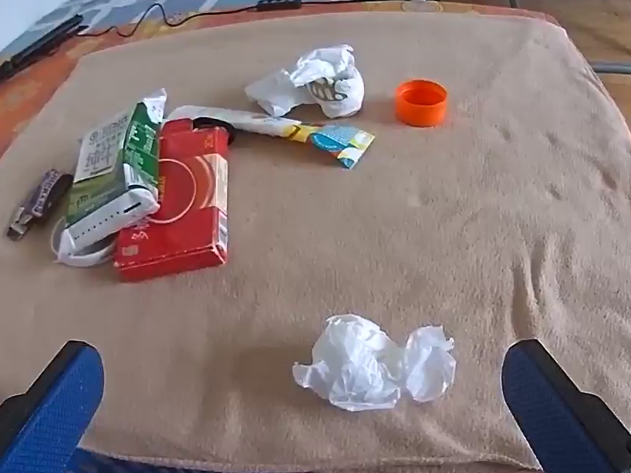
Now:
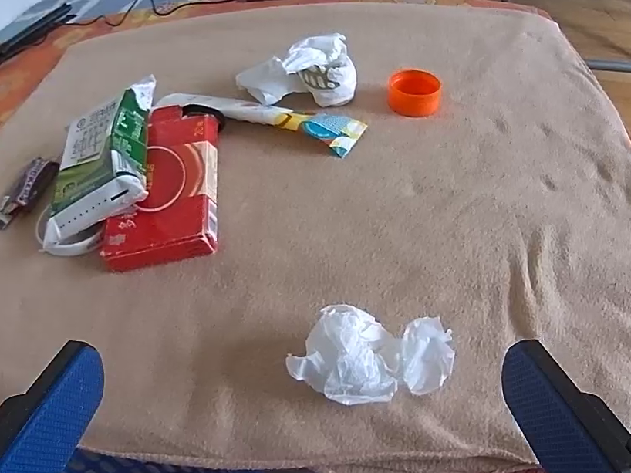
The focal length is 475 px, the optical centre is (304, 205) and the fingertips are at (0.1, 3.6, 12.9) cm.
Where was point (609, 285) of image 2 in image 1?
[611, 293]
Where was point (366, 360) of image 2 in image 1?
[369, 368]
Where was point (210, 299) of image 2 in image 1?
[220, 307]
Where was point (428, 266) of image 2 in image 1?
[433, 275]
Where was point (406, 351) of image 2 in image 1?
[409, 359]
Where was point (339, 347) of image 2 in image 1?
[343, 356]
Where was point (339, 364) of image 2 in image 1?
[343, 372]
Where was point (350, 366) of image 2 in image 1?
[354, 374]
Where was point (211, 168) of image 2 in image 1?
[221, 180]
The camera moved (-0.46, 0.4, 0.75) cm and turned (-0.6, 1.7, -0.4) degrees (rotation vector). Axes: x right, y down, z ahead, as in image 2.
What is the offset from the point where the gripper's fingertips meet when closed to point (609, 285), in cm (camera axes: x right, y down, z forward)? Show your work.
Same point in image 1: (611, 293)
Lens distortion: too large to triangulate
Estimated depth ≈ 25.3 cm
Right of the camera ≈ 19.3 cm
Down from the camera ≈ 5.1 cm
Offset = (right, down, depth) - fingertips = (19.3, 5.1, 25.3) - (0.1, 3.6, 12.9) = (19.2, 1.5, 12.4) cm
Would the fingertips close on that exact spot? no
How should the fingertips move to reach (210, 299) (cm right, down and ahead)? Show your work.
Same point in image 1: (220, 307)
Lens distortion: small
Corrected for the turn = (220, 307) rotated by (0.6, -1.7, 0.4) degrees = (205, 302)
Disparity in x = 205 - 210 = -5 px, too small to triangulate
Estimated depth ≈ 28.3 cm
Right of the camera = (x - centre x) * depth / focal length = (210 - 304) * 28.3 / 475 = -5.6 cm
Down from the camera = (y - centre y) * depth / focal length = (299 - 205) * 28.3 / 475 = 5.6 cm
Offset = (right, down, depth) - fingertips = (-5.6, 5.6, 28.3) - (0.1, 3.6, 12.9) = (-5.7, 2.0, 15.4) cm
Would the fingertips close on that exact spot? no
